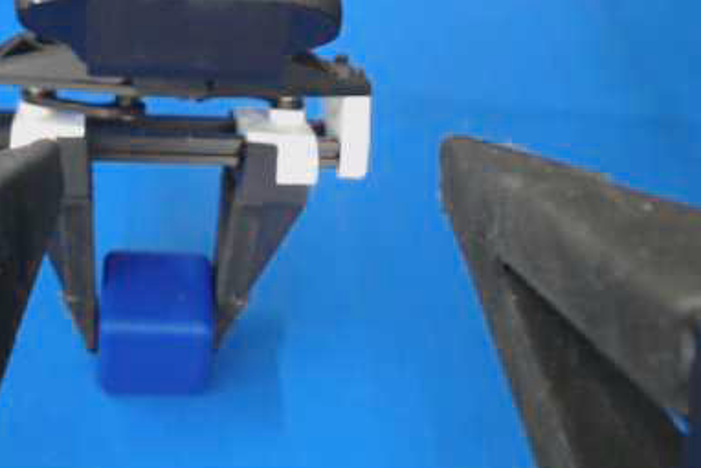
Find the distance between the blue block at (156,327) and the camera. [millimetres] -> The camera is 418 millimetres from the blue block at (156,327).
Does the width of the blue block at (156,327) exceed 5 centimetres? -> No
